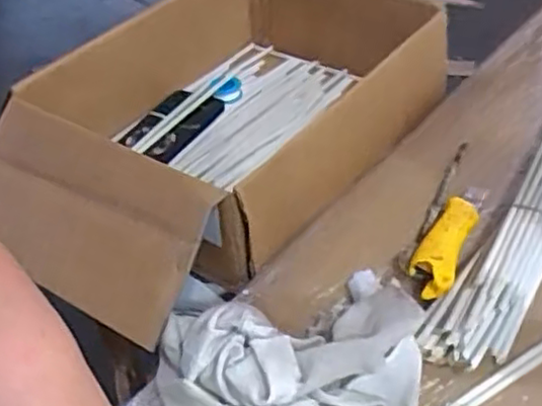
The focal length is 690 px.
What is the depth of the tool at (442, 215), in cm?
65.9
